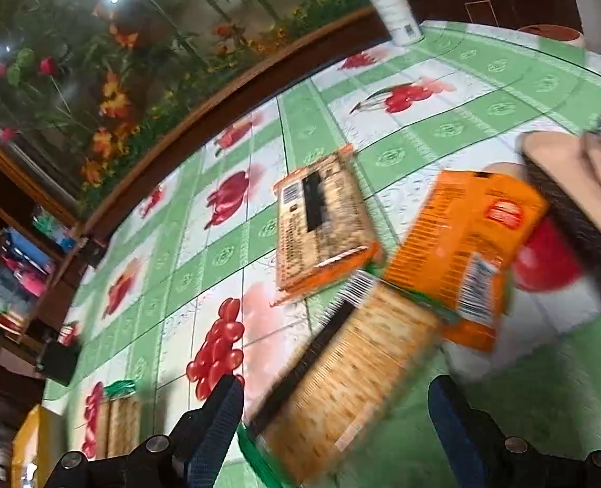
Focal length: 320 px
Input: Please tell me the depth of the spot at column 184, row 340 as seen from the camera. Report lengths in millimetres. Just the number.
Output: 231
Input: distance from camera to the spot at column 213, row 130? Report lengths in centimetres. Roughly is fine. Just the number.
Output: 116
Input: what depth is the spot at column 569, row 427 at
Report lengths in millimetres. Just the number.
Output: 70
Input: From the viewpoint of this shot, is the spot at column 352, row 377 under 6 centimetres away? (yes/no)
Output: no
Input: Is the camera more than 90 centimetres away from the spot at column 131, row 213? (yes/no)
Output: no
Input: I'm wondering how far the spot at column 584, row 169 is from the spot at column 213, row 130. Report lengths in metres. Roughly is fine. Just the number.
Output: 1.21
